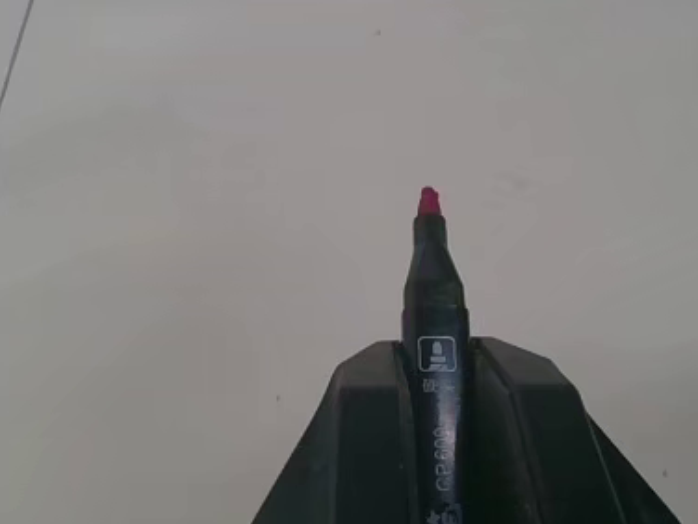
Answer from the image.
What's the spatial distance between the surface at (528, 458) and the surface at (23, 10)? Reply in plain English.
In the real scene, the surface at (528, 458) and the surface at (23, 10) are separated by 13.2 in, point to point.

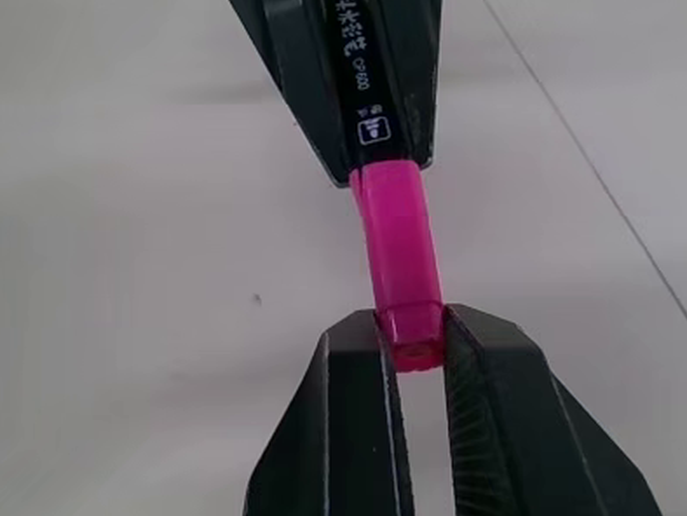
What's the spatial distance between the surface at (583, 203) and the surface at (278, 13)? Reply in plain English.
In the real scene, the surface at (583, 203) and the surface at (278, 13) are separated by 7.1 in, point to point.

